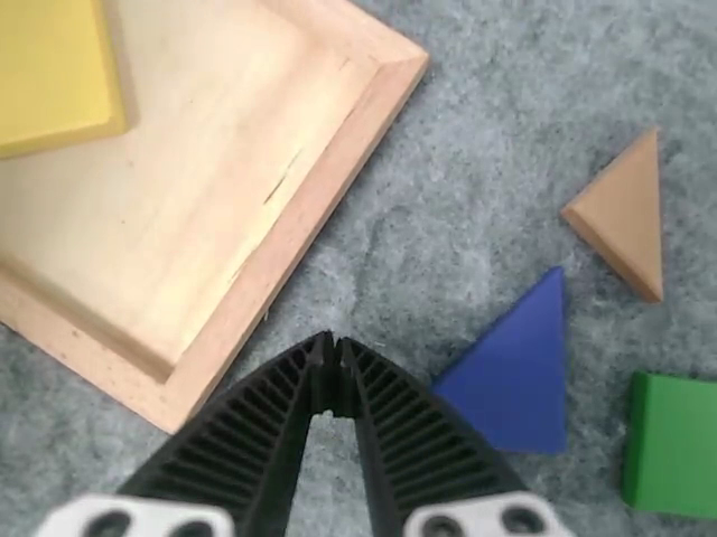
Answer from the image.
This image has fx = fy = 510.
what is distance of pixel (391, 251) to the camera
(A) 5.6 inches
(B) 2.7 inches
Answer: (A) 5.6 inches
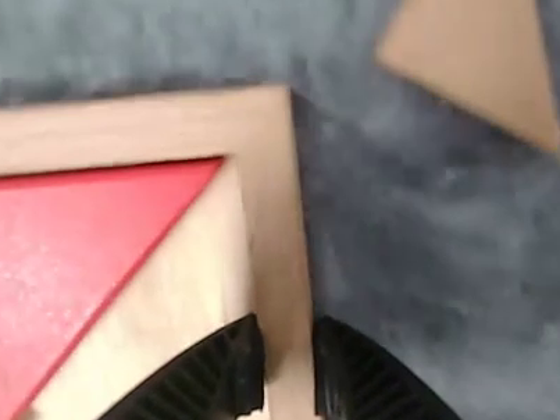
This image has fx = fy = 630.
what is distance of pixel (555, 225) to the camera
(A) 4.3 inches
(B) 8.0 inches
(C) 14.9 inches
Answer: (A) 4.3 inches
